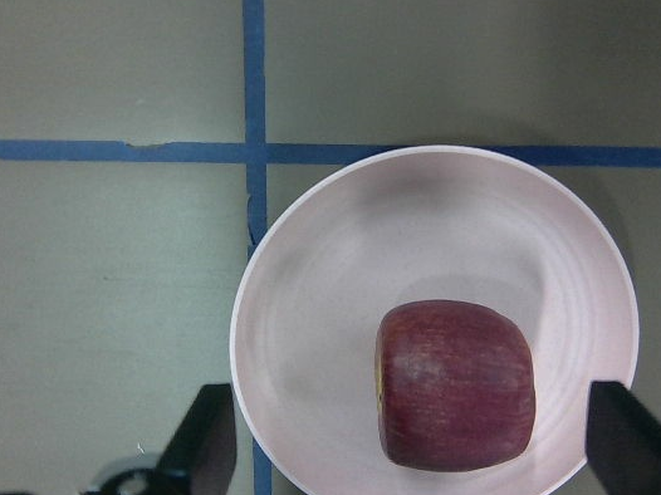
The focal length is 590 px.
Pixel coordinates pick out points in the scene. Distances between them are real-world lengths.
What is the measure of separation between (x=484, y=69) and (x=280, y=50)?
0.318 ft

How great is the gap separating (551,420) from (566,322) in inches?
2.10

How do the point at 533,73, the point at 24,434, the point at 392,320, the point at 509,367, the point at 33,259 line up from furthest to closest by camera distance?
1. the point at 24,434
2. the point at 33,259
3. the point at 533,73
4. the point at 392,320
5. the point at 509,367

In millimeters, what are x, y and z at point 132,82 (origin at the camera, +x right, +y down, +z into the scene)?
(-94, -79, 287)

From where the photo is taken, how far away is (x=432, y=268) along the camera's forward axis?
11.64 inches

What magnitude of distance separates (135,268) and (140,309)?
2.2 centimetres

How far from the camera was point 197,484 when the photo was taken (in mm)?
116

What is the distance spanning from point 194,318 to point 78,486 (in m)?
0.122

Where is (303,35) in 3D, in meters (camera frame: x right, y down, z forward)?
(-0.013, -0.099, 0.279)

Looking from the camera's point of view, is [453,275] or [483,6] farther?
[453,275]

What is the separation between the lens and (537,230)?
0.282 m

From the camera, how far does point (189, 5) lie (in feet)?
0.913

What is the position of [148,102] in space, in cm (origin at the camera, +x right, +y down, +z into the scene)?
(-8.7, -7.0, 28.8)

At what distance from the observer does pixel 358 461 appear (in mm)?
313

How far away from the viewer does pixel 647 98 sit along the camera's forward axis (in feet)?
0.906

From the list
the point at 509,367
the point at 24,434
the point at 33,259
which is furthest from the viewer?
the point at 24,434

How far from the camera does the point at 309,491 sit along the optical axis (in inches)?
11.61

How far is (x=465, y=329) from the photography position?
0.779 ft

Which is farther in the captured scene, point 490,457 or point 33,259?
point 33,259

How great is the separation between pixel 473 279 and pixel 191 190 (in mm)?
148

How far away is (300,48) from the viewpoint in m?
0.280

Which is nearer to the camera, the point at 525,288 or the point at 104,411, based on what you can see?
the point at 525,288
